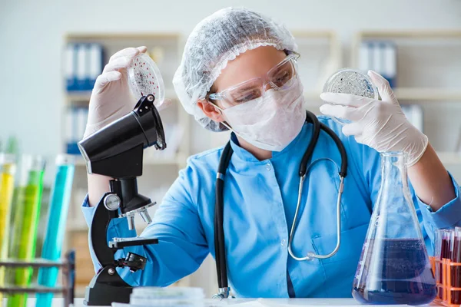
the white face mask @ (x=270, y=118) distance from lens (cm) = 158.7
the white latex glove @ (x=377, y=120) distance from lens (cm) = 136.2
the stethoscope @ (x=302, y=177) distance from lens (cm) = 157.0
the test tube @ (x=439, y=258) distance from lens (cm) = 125.1
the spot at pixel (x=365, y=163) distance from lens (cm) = 157.5
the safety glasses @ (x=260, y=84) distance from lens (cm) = 155.0
